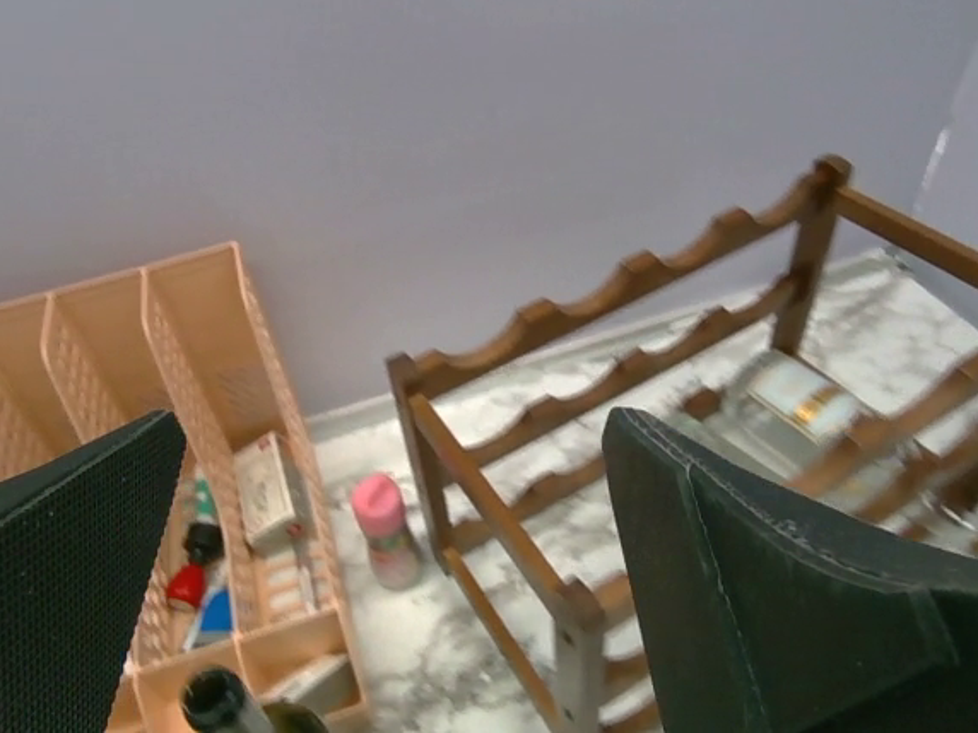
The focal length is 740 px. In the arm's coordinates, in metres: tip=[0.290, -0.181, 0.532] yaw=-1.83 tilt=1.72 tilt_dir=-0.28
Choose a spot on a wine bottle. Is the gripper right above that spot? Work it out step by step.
Wine bottle: pixel (216, 694)
Spot straight below the gripper: below the picture
Offset right in the picture: about -0.120 m
Offset up in the picture: about 0.050 m
Picture right, in the arm's axes = (cos(yaw), sin(yaw)) = (cos(-1.83), sin(-1.83)) = (-0.256, -0.967)
Picture up, in the arm's axes = (-sin(yaw), cos(yaw)) = (0.967, -0.256)
Move = offset right * picture right + offset up * picture up = -0.120 * (-0.256, -0.967) + 0.050 * (0.967, -0.256) = (0.079, 0.103) m
Target = tip + move = (0.290, -0.181) + (0.079, 0.103) = (0.369, -0.078) m
Distance to move = sqrt(0.079^2 + 0.103^2) = 0.130 m
Lined up (within 0.02 m)? 0.130 >= 0.02, so no
